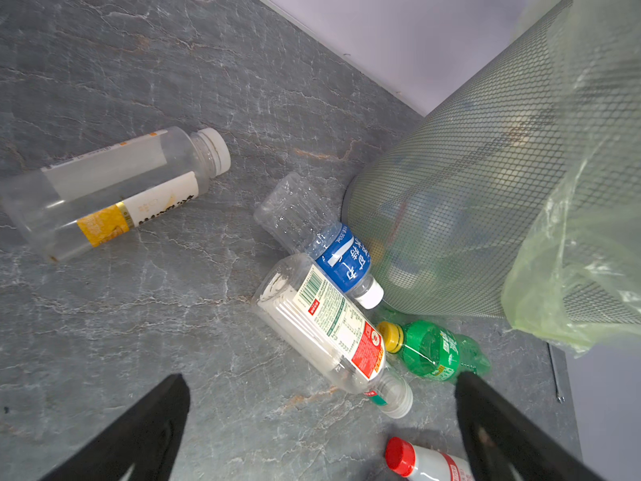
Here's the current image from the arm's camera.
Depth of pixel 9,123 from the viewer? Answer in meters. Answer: The depth is 0.204 meters.
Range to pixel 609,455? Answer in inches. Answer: It's roughly 20.9 inches from the lens.
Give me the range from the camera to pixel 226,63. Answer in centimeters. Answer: Roughly 31.8 centimeters.
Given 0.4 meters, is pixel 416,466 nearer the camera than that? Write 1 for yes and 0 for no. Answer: 1
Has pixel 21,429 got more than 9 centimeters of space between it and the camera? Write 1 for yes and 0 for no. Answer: 1
